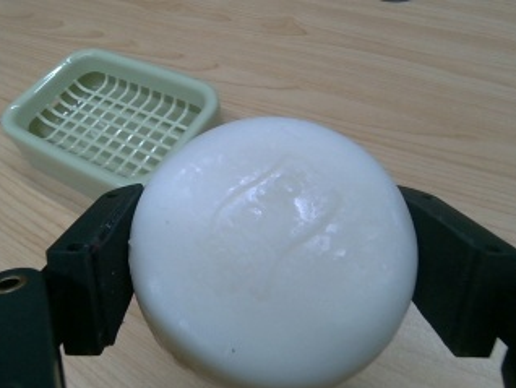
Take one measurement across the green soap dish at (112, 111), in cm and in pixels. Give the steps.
True size ≈ 9.7 cm
Edges: (43, 171), (167, 70)
Apparent size = sqrt((167 - 43)^2 + (171 - 70)^2) = 160 px
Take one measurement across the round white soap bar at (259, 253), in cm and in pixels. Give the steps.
True size ≈ 6.0 cm
Edges: (130, 253), (416, 253)
Apparent size = 416 - 130 = 286 px
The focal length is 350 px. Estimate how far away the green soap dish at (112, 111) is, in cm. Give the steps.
Depth = focal length * true size / apparent size = 350 * 9.7 / 160 = 21.2 cm
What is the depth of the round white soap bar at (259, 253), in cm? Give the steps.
Depth = focal length * true size / apparent size = 350 * 6.0 / 286 = 7.3 cm
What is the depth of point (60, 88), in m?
0.23
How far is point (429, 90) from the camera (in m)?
0.23
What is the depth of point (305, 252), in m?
0.07
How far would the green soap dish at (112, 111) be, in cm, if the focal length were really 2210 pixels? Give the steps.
Depth = focal length * true size / apparent size = 2210 * 9.7 / 160 = 134.0 cm
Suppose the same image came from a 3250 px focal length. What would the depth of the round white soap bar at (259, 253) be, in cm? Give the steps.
Depth = focal length * true size / apparent size = 3250 * 6.0 / 286 = 68.2 cm
